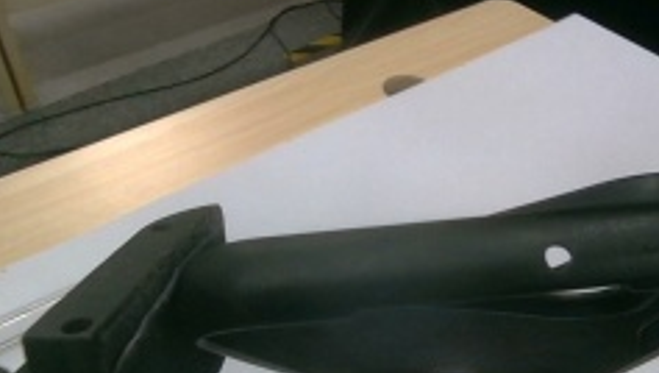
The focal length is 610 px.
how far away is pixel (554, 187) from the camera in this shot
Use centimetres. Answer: 44.1
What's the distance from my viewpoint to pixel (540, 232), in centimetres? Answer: 7.3
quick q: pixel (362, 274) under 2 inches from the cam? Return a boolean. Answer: False
